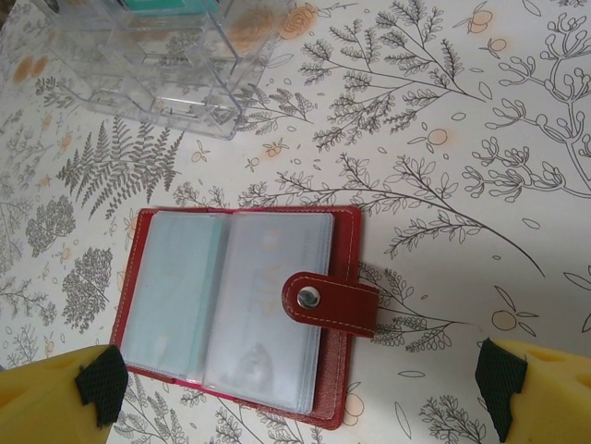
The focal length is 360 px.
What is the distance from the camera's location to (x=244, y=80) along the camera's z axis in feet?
0.83

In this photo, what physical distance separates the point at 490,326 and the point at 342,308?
6.0 cm

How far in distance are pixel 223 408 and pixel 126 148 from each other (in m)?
0.22

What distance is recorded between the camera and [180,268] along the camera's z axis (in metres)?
0.22

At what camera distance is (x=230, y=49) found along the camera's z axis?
0.25 meters

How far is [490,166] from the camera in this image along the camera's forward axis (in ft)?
0.53

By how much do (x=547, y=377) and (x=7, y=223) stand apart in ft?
1.44

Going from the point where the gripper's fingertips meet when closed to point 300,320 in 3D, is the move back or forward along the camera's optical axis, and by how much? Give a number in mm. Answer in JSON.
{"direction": "forward", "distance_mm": 59}

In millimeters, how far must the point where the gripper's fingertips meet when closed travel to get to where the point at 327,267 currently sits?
83

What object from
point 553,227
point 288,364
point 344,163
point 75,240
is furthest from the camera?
point 75,240

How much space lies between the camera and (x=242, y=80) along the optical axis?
10.02 inches

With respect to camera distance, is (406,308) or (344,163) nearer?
(406,308)

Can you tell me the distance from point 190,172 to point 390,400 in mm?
187

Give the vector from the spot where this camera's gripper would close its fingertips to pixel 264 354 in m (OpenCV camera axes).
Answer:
(-0.018, 0.029, 0.083)

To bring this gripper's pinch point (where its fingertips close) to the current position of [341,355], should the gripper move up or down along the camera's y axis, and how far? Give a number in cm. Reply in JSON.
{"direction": "down", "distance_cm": 2.5}

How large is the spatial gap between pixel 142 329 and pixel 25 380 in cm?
15.5

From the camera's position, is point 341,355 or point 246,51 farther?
point 246,51

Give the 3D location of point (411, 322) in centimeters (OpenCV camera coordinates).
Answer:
(5.0, 4.4, 15.9)

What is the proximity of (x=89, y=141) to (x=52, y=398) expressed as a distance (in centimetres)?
31.5

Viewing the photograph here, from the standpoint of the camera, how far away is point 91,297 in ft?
0.86

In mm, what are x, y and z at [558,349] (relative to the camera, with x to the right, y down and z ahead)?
(97, 48, 133)

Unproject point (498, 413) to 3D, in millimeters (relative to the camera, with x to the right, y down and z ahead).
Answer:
(49, 47, 87)

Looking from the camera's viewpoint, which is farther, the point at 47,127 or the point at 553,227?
the point at 47,127

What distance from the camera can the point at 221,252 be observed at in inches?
8.10

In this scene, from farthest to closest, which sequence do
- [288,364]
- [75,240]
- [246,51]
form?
[75,240], [246,51], [288,364]

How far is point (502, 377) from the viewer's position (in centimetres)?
8.4

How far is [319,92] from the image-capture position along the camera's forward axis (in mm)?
220
